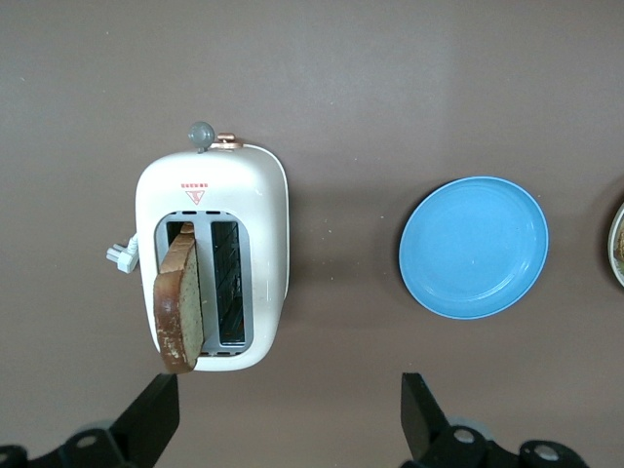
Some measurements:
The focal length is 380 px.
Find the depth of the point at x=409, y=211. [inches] Close to 20.1 inches.
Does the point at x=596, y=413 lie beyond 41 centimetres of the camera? yes
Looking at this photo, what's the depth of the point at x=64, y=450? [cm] That's 10.0 centimetres.
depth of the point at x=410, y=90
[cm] Somewhere near 46.9 centimetres.
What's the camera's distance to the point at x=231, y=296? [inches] It's about 16.3 inches away.
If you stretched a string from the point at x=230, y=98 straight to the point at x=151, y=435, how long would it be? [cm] 42.5 centimetres or so.
